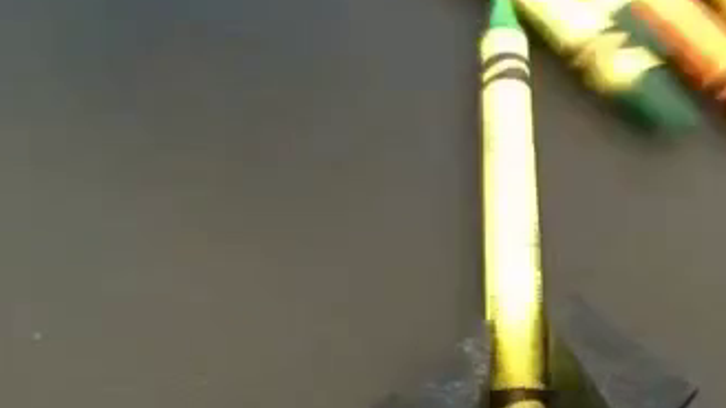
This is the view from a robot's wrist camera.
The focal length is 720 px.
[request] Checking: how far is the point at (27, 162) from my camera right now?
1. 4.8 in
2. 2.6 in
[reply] 1
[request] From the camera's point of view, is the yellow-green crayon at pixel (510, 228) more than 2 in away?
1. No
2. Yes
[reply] 2
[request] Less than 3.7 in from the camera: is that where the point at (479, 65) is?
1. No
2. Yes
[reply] 1
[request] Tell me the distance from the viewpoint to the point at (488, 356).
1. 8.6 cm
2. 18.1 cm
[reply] 1
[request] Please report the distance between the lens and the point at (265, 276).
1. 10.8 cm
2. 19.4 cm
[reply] 1
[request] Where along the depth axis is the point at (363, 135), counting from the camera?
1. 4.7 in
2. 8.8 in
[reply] 1
